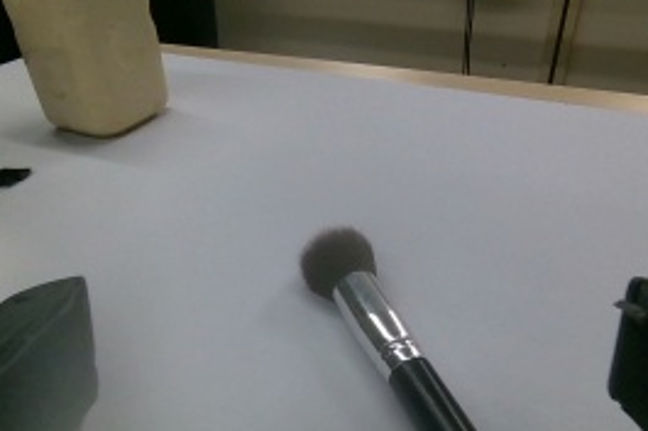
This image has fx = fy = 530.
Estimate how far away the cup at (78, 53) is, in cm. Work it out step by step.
Actual size ≈ 9.8 cm
Edges: (24, 65), (156, 37)
Size in pixels = √((156 - 24)² + (65 - 37)²) = 135 px
Distance = focal length · actual size / size in pixels = 530 · 9.8 / 135 = 38.5 cm
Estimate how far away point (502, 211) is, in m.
0.29
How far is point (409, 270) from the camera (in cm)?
25.4
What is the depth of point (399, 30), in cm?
149.4
